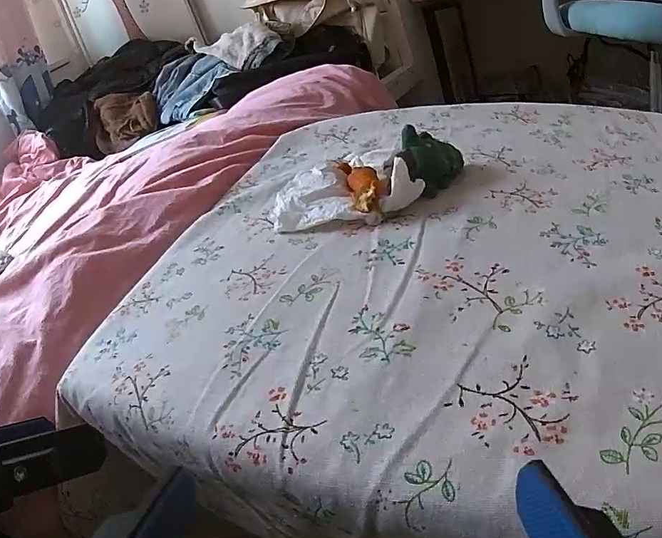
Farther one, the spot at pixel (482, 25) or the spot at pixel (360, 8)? the spot at pixel (482, 25)
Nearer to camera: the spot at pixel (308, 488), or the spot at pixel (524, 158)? the spot at pixel (308, 488)
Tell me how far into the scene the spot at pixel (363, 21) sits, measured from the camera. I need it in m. 1.015 m
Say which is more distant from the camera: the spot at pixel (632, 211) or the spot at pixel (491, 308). the spot at pixel (632, 211)
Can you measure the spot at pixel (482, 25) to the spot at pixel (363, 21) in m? 0.693 m
